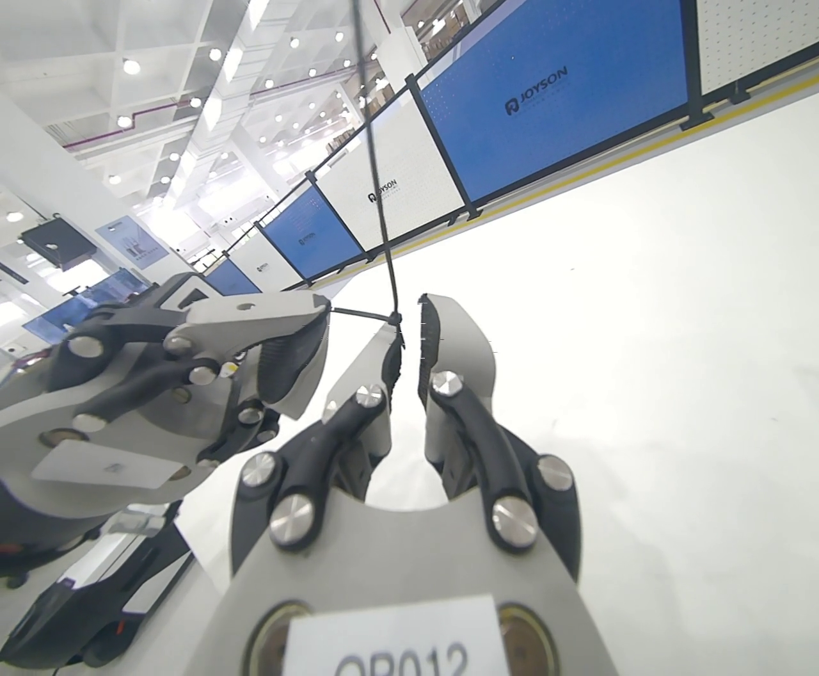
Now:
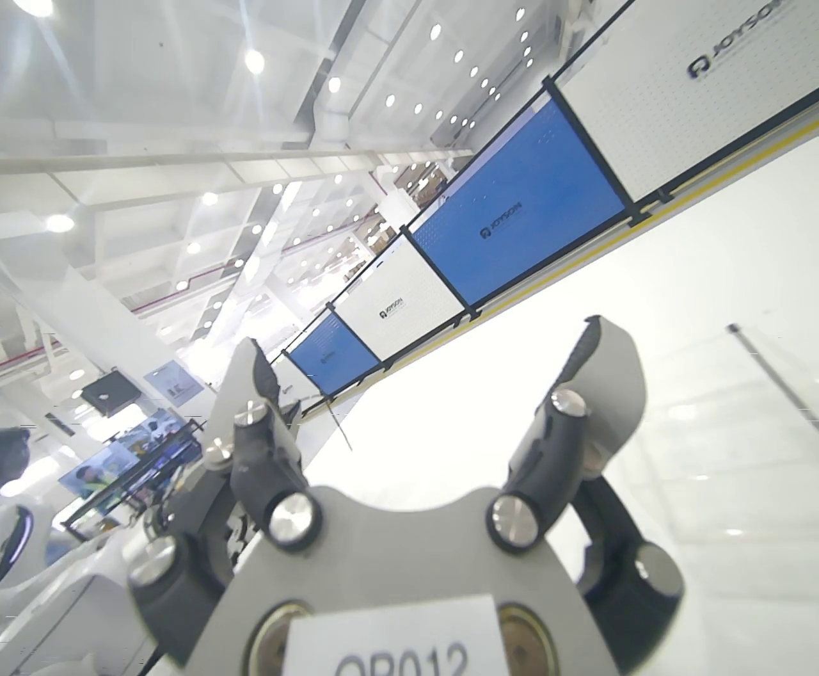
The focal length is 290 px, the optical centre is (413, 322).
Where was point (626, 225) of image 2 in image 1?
[679, 126]
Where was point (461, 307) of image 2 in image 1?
[461, 202]
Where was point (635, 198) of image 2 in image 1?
[704, 89]
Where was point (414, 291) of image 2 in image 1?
[411, 174]
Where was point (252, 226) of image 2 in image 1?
[209, 49]
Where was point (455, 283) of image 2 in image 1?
[459, 170]
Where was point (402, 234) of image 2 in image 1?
[404, 92]
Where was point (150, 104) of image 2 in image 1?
out of view
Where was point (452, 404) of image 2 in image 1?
[477, 306]
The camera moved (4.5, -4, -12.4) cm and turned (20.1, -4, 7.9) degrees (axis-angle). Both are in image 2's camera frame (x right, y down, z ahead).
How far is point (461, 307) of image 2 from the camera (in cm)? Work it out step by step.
Match in image 1: (461, 202)
Lens distortion: small
Corrected for the turn = (461, 202) rotated by (-20.1, 4, -7.9) degrees = (468, 303)
Disparity in x = 468 − 461 = 7 px, too small to triangulate
Depth ≈ 288.3 cm
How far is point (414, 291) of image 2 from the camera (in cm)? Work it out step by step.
Match in image 1: (411, 174)
Lens distortion: small
Corrected for the turn = (411, 174) rotated by (-20.1, 4, -7.9) degrees = (419, 287)
Disparity in x = 419 − 414 = 5 px, too small to triangulate
Depth ≈ 293.4 cm
